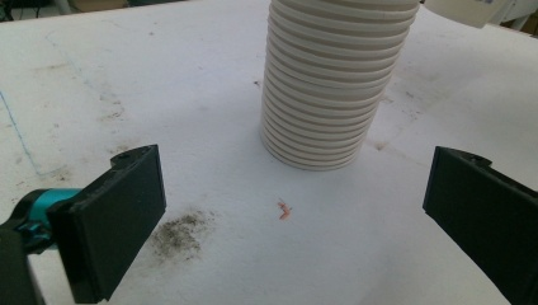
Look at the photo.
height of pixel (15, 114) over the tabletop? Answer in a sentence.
Pixel (15, 114) is 0.0 centimetres above the tabletop.

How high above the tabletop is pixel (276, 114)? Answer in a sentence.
Pixel (276, 114) is 3.1 centimetres above the tabletop.

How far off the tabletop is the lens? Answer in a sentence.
The camera is 12.2 centimetres above the tabletop.

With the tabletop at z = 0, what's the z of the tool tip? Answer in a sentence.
To bring its tips level with the tabletop, the hand must descend 4.2 centimetres.

